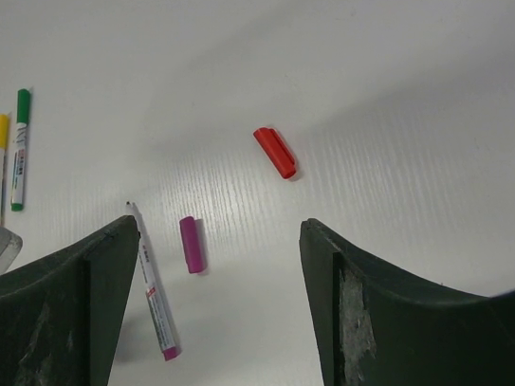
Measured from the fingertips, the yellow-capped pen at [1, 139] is 38.9 centimetres away.
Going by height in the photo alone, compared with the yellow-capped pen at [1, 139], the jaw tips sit lower.
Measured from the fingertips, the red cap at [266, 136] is 13.2 centimetres away.
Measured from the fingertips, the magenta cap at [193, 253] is 13.6 centimetres away.
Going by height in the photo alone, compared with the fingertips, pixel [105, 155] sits higher.
